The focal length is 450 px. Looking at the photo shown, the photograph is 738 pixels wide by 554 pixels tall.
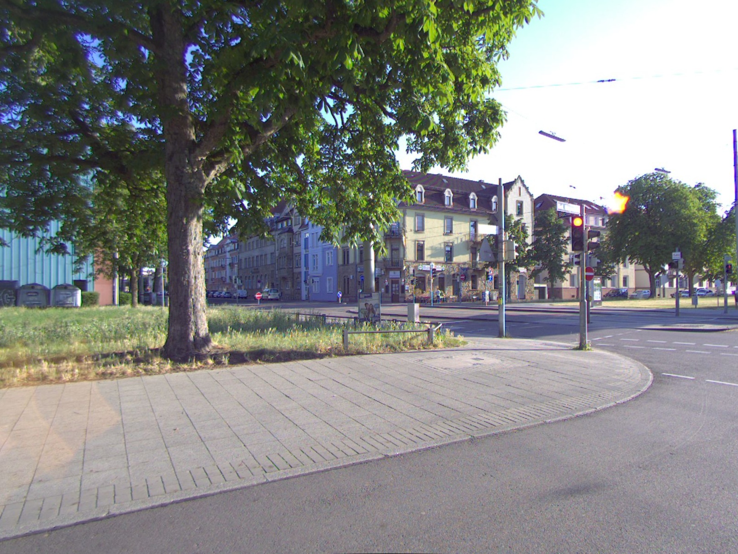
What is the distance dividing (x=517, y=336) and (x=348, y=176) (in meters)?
6.35

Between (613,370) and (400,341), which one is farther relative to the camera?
(400,341)

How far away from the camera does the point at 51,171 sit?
31.3 feet

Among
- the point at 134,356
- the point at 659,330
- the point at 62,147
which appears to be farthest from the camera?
the point at 659,330

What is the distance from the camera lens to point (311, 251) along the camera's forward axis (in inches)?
2882

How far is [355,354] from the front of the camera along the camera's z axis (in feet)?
27.5

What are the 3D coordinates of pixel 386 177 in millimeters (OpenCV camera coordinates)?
(423, -2228, 10565)

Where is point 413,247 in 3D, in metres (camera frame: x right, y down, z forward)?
(5.59, -3.51, 56.26)

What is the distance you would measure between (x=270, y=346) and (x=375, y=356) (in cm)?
192

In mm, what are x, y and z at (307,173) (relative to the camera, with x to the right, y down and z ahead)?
(-1638, -2673, 12375)

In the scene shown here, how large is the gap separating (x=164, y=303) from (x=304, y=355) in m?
2.50

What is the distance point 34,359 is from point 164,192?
3.12m

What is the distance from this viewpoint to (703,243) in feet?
193

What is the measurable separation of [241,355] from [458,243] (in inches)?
2128

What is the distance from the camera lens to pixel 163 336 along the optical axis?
795 centimetres

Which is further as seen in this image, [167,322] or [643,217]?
[643,217]

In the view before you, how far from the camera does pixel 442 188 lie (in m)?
58.8

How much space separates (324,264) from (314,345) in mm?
60661

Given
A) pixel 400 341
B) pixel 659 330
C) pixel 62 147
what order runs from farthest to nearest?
pixel 659 330, pixel 62 147, pixel 400 341

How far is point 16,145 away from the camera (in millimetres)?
11091

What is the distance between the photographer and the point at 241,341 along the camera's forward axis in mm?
8828

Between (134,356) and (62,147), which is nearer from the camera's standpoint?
(134,356)

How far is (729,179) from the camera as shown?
29438 mm
